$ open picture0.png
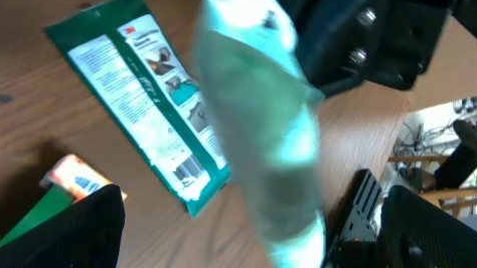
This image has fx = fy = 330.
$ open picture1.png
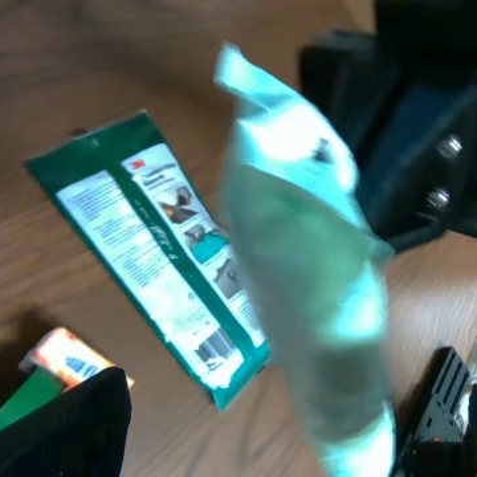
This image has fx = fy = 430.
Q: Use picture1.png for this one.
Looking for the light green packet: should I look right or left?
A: Left.
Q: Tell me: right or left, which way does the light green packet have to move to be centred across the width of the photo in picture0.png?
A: Right.
